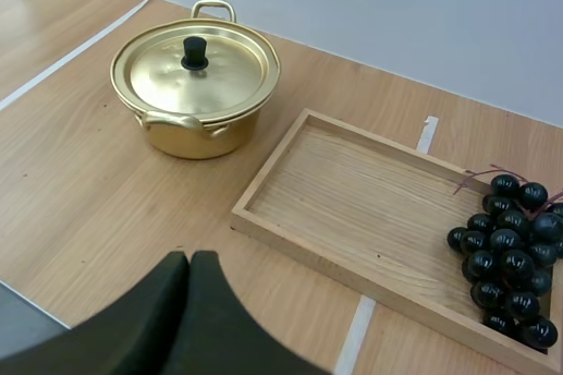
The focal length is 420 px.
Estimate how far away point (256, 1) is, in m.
0.581
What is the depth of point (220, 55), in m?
0.438
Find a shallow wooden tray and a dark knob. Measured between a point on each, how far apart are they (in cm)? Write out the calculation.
Shallow wooden tray: pixel (360, 206), depth ≈ 39.4 cm
Dark knob: pixel (194, 59), depth ≈ 41.1 cm
Gap across the image ≈ 21.1 cm
Depth gap = 41.1 - 39.4 = 1.7 cm
Straight-line distance = √(gap across the image² + depth gap²) = √(21.1² + 1.7²) = 21.2 cm
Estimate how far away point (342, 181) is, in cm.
41.4
